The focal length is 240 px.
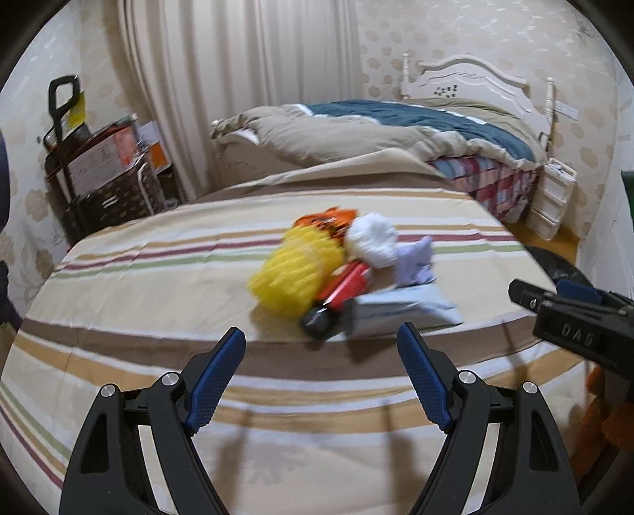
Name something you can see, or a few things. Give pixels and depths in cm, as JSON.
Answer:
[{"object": "flat white mailer bag", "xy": [400, 309], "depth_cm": 14.8}, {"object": "lilac cloth", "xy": [416, 261], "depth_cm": 18.7}, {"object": "striped sheet", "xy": [159, 301], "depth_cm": 19.9}, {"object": "rumpled duvet", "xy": [377, 126], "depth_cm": 47.0}, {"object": "crumpled white tissue", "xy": [373, 239], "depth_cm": 19.0}, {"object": "orange wrapper", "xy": [329, 221], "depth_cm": 21.3}]

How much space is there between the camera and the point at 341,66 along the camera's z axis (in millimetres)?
1719

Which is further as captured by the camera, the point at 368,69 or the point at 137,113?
the point at 368,69

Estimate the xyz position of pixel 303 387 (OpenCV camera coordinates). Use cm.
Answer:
(-0.9, 7.5, 13.7)

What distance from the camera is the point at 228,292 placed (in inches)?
8.01

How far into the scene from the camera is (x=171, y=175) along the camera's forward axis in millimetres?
1450

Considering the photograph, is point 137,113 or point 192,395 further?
point 137,113

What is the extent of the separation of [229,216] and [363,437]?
0.291 metres

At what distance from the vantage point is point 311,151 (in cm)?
48.7

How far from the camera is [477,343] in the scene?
14.5cm

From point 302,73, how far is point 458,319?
2.240 metres

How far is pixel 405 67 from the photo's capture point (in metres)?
1.781

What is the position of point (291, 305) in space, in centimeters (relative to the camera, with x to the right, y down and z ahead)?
(-1.8, 2.6, 15.8)

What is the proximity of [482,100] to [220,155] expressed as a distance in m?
2.194

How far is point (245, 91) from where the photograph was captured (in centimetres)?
145.4

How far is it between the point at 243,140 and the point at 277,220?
740mm

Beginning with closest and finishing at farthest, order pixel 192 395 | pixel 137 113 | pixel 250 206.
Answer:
pixel 192 395, pixel 250 206, pixel 137 113

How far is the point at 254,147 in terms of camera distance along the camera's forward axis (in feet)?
2.392
